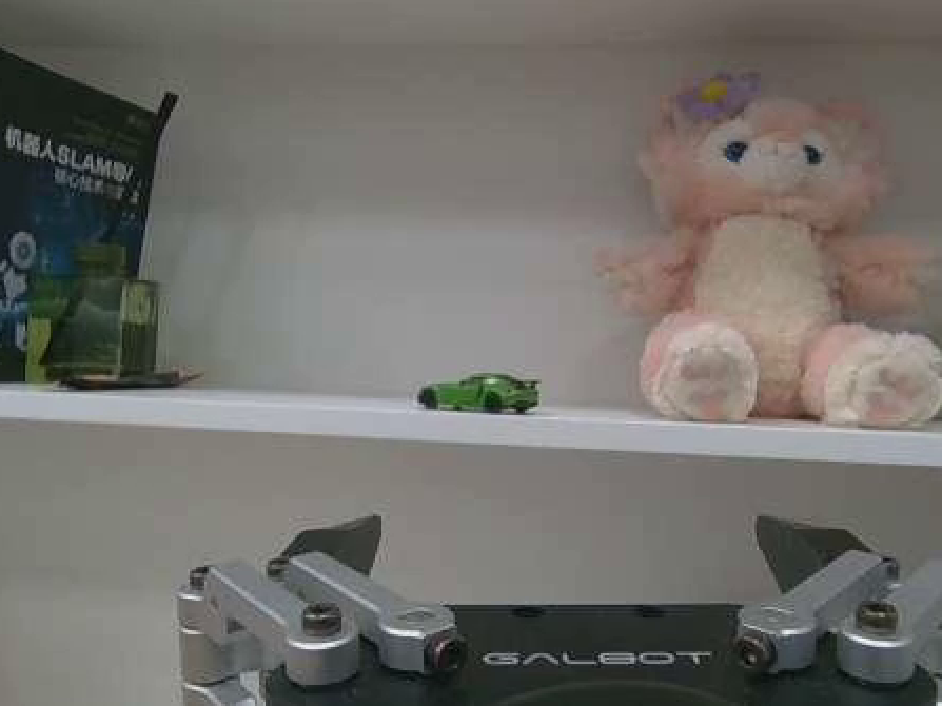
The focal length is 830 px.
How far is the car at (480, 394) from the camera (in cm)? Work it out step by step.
True size ≈ 8.0 cm
Edge pixels: (418, 394), (538, 394)
Size in pixels = 538 - 418 = 120 px
Distance = focal length · true size / size in pixels = 830 · 8.0 / 120 = 55.3 cm
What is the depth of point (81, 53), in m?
0.806
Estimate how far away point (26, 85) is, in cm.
65.0
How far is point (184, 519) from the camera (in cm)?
78.3
